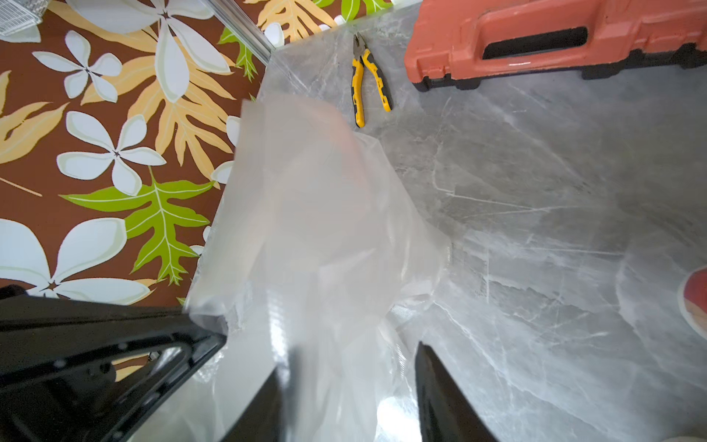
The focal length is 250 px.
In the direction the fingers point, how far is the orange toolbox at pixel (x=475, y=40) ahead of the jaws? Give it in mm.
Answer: around 256 millimeters
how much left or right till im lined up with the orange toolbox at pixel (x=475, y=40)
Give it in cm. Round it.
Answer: right 13 centimeters
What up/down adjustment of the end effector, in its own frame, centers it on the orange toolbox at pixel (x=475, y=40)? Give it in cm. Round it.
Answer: up 13 centimeters
